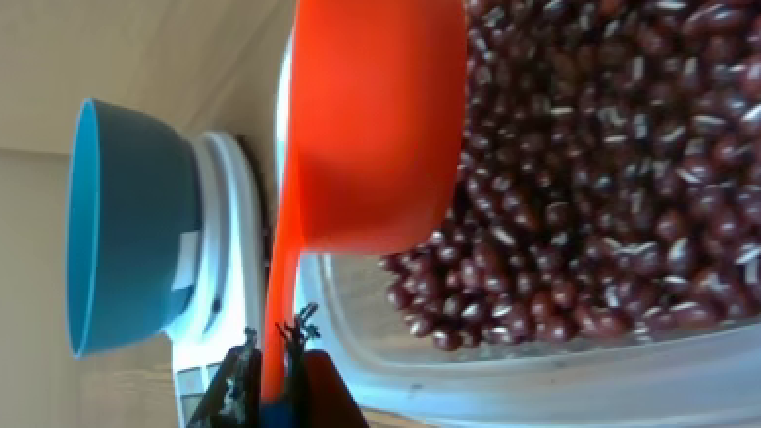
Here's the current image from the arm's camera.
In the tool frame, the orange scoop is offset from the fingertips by 12 mm to the right, 34 mm up and 20 mm forward.
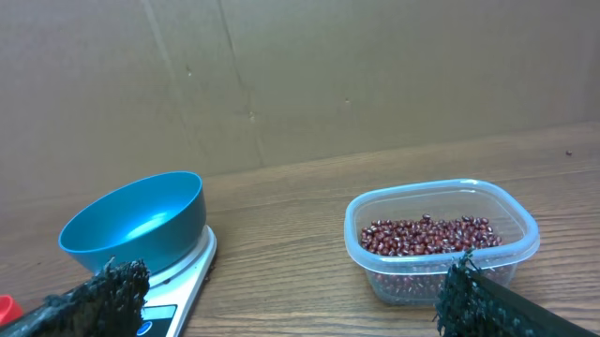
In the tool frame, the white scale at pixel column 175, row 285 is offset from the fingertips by 141 mm to the left, 196 mm down and 187 mm forward.
